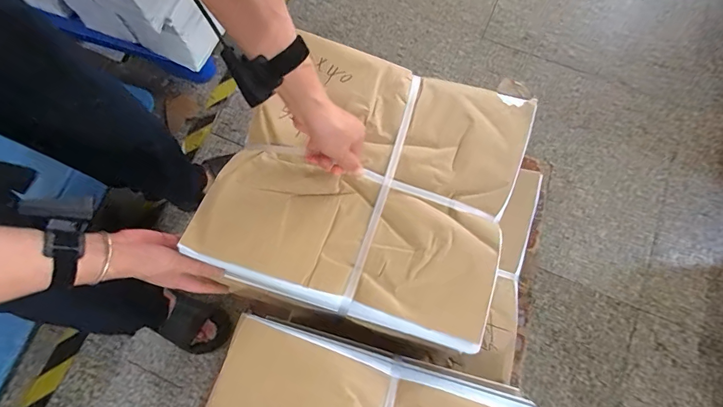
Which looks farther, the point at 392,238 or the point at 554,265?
the point at 554,265

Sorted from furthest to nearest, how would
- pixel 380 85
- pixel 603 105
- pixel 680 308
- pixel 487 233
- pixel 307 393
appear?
pixel 603 105 > pixel 680 308 > pixel 380 85 > pixel 487 233 > pixel 307 393

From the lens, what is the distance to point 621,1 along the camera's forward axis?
1.25m

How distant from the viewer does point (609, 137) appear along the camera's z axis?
1101mm

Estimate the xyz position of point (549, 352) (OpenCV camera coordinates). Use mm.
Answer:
(461, 364, 943)

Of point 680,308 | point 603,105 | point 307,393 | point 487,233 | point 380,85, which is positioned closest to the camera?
point 307,393

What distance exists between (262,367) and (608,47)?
1.33 metres

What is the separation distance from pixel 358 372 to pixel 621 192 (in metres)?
0.96

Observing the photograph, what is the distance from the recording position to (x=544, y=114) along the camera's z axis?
3.699 ft

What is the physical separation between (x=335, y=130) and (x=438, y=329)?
0.27 metres

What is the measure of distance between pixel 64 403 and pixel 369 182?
1.00 m

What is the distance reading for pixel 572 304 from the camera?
975mm

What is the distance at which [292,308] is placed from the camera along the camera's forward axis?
23.99 inches

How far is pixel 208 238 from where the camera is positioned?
1.611 feet

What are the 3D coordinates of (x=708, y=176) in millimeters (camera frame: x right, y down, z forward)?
(968, -74, 1074)

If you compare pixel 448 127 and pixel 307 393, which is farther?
pixel 448 127

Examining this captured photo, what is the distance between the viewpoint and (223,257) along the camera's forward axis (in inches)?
19.12

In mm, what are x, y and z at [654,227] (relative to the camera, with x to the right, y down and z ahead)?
(783, 65, 1028)

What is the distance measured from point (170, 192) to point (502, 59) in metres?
1.01

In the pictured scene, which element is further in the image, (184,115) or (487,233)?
(184,115)

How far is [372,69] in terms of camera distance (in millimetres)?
607

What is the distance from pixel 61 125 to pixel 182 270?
474mm

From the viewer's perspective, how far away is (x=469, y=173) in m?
0.54
